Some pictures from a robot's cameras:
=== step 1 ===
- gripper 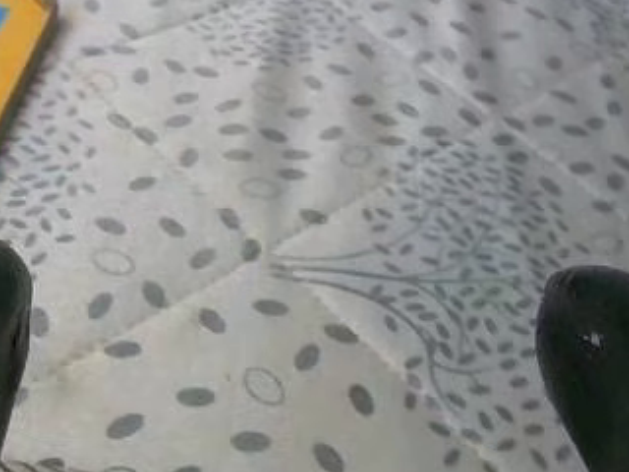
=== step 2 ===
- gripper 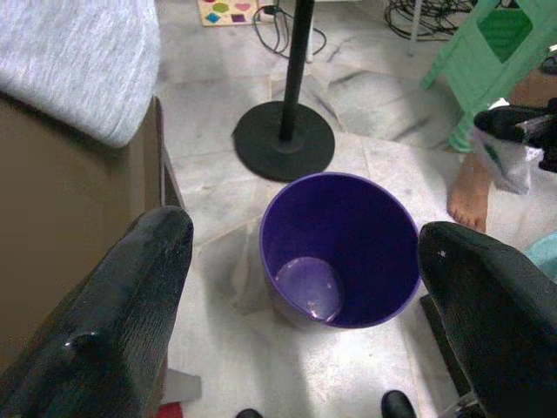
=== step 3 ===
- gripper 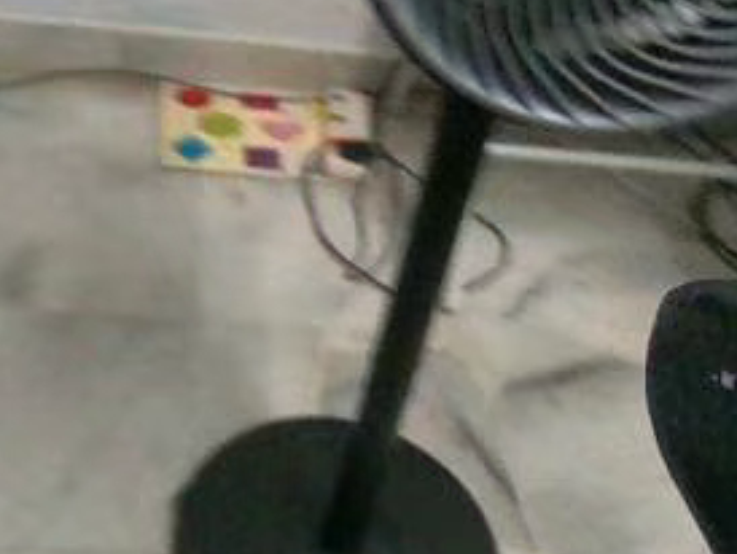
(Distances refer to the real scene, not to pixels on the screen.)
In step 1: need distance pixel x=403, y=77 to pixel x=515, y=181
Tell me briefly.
0.055m
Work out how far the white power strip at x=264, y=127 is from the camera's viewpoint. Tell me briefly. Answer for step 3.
Roughly 1.416m.
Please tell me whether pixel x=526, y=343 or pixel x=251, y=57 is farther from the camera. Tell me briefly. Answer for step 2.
Looks like pixel x=251, y=57.
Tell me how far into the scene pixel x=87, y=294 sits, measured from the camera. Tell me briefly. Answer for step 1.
Somewhere near 0.198m.
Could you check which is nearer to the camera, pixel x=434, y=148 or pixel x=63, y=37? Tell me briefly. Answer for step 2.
I'd say pixel x=63, y=37.
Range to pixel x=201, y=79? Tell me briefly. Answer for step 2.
I'd estimate 1.073m.
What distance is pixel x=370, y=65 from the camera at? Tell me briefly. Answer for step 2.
Depth: 1.196m.
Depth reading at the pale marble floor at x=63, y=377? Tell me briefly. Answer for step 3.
About 1.043m from the camera.
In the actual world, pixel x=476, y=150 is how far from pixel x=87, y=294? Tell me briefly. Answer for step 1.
Straight line: 0.134m.
